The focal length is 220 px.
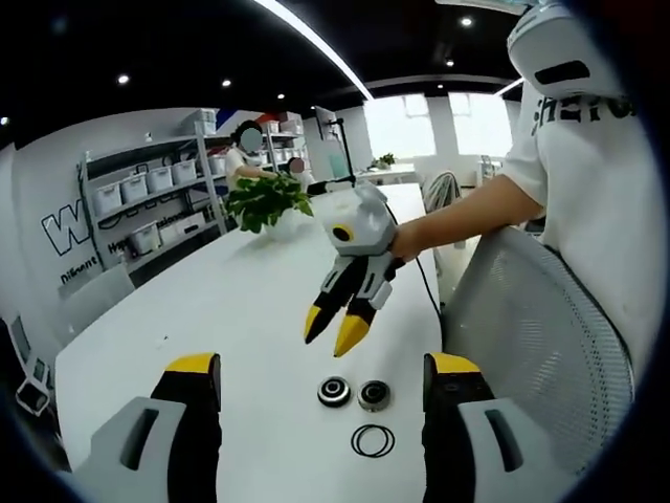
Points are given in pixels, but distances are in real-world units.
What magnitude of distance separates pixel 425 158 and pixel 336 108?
277.0 cm

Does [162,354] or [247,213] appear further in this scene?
[247,213]

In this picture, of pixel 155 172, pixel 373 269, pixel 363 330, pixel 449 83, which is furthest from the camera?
pixel 449 83

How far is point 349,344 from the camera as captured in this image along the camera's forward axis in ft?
0.738

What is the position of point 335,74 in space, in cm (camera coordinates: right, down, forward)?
(10.3, -387.6, 359.9)

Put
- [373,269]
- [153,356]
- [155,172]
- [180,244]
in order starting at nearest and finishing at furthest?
[373,269] < [153,356] < [155,172] < [180,244]

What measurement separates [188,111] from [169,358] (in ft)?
12.002

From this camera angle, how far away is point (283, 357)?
344 millimetres

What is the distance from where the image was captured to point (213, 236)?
2.766 meters

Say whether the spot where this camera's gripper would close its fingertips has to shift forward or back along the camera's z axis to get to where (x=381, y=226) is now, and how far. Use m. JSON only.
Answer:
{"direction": "forward", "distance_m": 0.138}

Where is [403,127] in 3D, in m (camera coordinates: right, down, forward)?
(1.872, -3.286, 4.791)

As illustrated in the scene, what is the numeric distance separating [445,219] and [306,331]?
0.255 m

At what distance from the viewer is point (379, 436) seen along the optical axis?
0.626ft

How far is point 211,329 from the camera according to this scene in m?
0.442

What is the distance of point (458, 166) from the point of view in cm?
467.3

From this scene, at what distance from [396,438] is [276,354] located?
24.2 centimetres

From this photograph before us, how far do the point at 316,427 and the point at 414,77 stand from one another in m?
5.773

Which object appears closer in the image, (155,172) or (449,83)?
(155,172)

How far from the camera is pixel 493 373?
17.8 centimetres

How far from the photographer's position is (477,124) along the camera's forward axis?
158.19 inches

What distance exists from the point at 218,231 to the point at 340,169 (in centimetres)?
187.4

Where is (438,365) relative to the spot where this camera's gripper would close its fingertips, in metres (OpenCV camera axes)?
(0.048, -0.006, -0.028)

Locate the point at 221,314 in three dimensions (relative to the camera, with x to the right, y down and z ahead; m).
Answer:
(-0.273, 0.149, 0.492)

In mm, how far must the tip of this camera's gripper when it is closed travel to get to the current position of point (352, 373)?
212

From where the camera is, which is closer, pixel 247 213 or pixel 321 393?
pixel 321 393

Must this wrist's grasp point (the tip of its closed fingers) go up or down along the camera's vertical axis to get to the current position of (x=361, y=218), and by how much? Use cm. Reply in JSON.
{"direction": "up", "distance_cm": 10.0}

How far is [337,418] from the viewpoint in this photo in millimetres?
226
